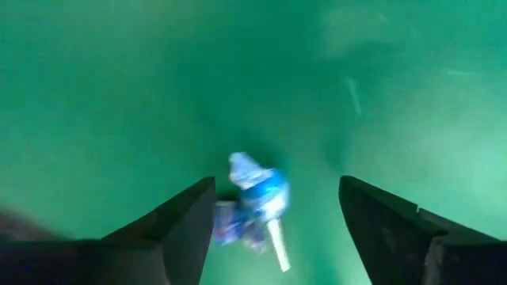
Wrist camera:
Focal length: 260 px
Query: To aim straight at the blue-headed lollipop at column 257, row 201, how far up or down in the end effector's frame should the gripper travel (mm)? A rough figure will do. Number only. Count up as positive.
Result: -9
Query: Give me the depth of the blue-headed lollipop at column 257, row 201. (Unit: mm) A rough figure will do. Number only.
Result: 115
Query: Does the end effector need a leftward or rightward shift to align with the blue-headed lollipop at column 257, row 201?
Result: left
